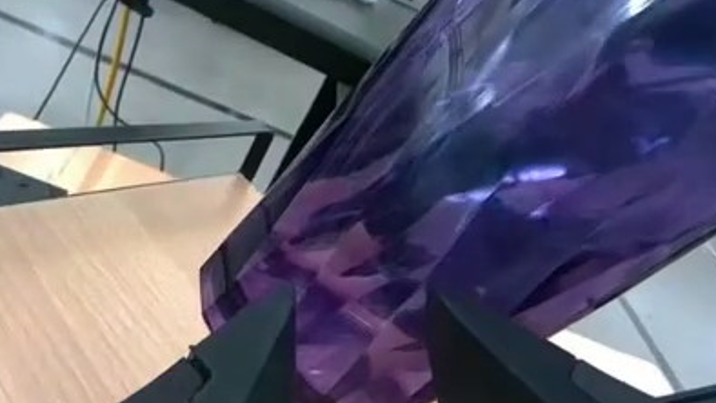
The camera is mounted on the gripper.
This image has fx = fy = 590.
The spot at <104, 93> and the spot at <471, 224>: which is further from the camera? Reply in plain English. The spot at <104, 93> is deeper.
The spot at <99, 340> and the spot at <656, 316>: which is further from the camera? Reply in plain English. The spot at <656, 316> is deeper.
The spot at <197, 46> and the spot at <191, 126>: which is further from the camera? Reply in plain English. The spot at <197, 46> is deeper.
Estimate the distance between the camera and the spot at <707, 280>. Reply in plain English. 369 cm.
